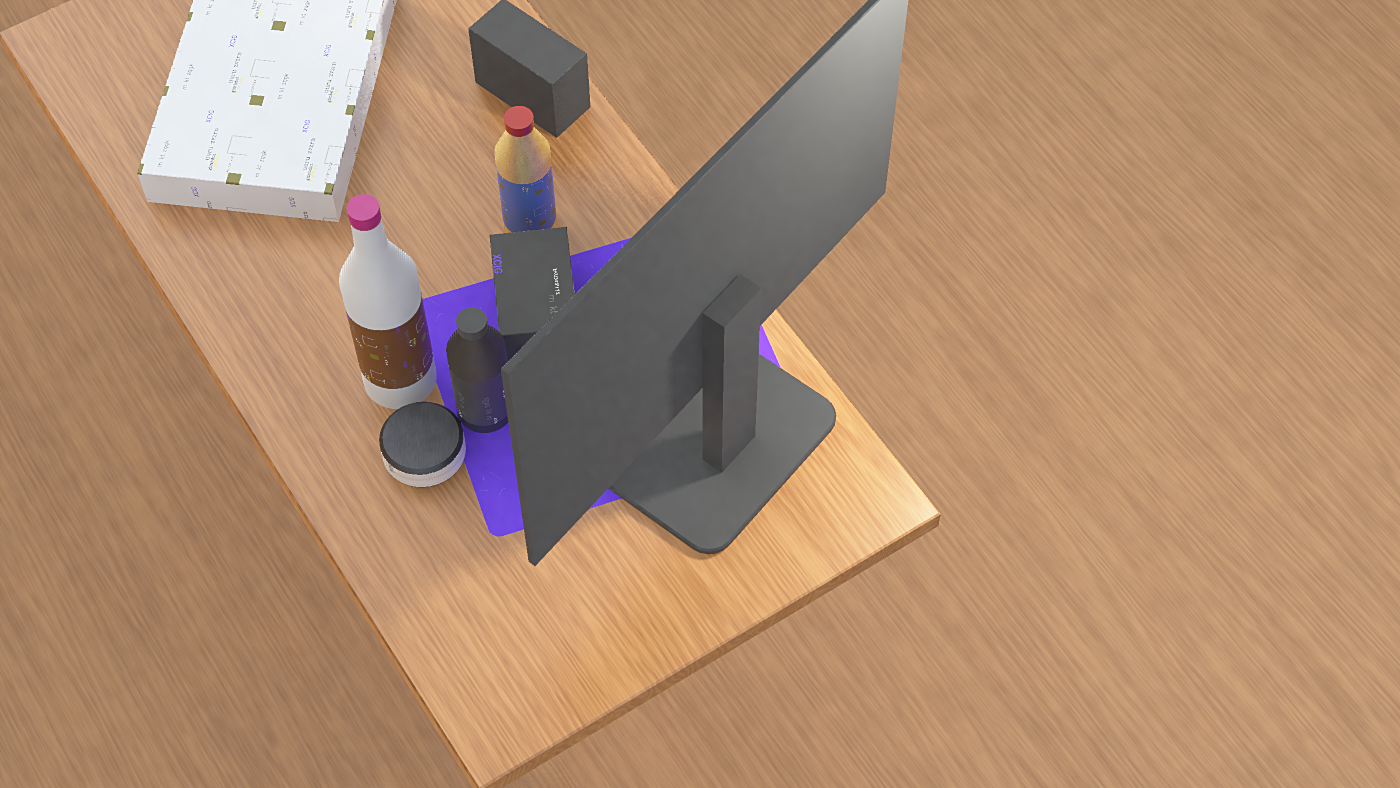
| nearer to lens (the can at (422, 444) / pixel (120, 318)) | can at (422, 444) |
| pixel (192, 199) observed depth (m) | 2.42 |
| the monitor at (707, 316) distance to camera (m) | 2.03 |
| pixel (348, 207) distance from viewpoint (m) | 2.06 |
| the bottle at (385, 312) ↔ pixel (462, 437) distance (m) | 0.17 |
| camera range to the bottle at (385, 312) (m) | 2.15 |
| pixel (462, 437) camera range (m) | 2.25 |
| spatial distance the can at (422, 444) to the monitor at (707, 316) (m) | 0.38 |
